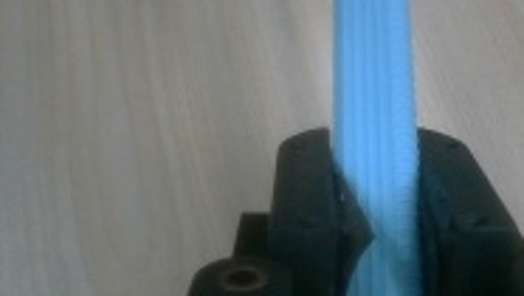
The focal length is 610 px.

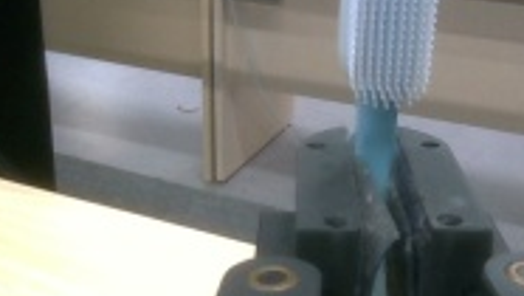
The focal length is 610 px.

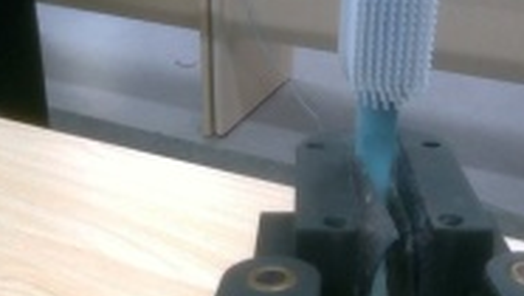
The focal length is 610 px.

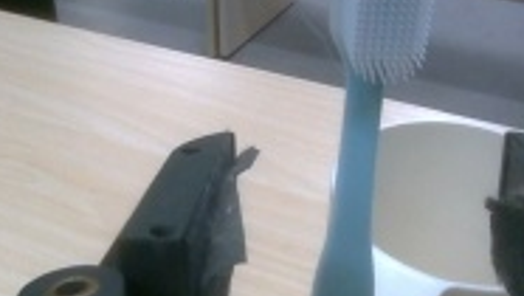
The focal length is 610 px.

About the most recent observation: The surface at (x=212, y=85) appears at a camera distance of 41.1 centimetres.
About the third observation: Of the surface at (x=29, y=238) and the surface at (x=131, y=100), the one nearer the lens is the surface at (x=29, y=238).
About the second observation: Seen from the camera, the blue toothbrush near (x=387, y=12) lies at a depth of 8.0 centimetres.
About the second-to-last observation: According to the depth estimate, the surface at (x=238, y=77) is 175.3 centimetres from the camera.
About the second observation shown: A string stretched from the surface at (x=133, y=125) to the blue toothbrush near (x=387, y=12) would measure 220.9 centimetres.
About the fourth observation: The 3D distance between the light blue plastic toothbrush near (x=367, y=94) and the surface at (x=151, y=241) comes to 3.9 centimetres.
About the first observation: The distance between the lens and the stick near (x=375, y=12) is 8.6 centimetres.
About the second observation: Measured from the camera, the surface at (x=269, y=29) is 155.2 centimetres away.
